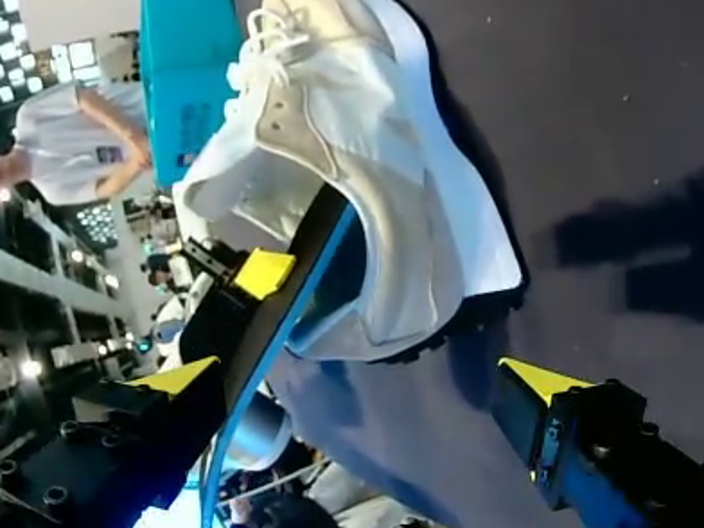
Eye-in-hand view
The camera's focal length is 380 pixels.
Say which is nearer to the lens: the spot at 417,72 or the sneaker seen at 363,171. The sneaker seen at 363,171.
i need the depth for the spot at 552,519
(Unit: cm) 21.5 centimetres.
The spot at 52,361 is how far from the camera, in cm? 540.4 centimetres.
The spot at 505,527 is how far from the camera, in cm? 26.8 centimetres.
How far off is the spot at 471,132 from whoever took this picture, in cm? 19.6 centimetres.
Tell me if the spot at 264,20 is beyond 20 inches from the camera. No.
